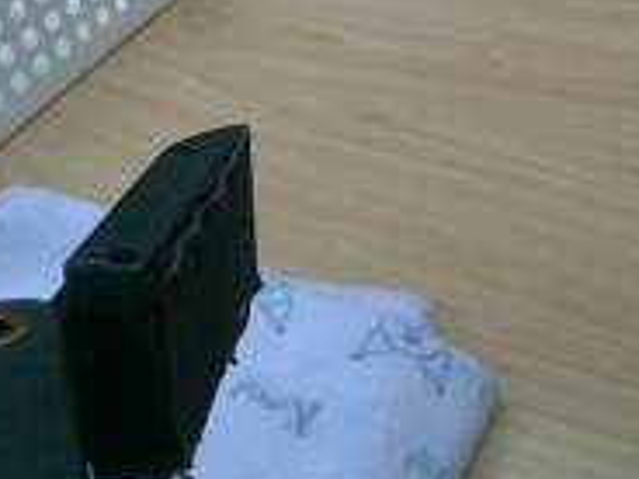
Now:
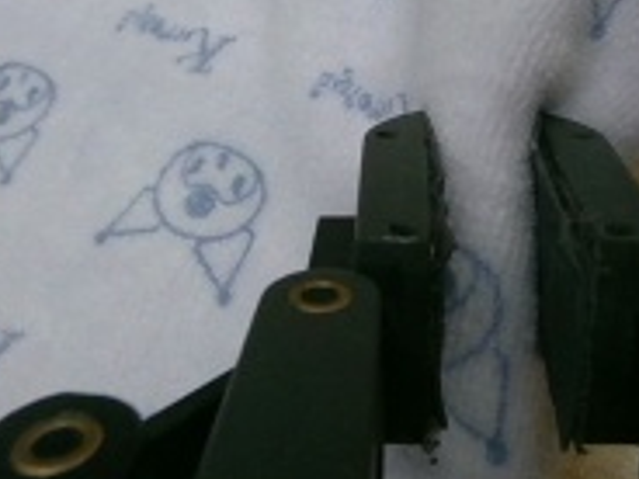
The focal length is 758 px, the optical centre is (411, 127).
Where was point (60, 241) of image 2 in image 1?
out of view
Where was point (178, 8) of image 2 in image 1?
hidden
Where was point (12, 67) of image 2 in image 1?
hidden
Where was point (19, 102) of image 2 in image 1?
hidden
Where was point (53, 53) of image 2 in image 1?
hidden
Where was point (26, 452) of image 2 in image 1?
on the gripper
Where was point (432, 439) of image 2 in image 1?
on the gripper
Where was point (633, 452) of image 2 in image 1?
out of view
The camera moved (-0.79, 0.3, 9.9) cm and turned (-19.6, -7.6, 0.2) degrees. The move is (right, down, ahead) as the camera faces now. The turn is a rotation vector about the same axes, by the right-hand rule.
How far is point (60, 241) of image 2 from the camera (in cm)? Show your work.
In image 1: out of view, so can't triangulate
Estimated depth ≈ 10.8 cm
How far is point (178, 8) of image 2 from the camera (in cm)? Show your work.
In image 1: hidden, so can't triangulate
Estimated depth ≈ 14.0 cm
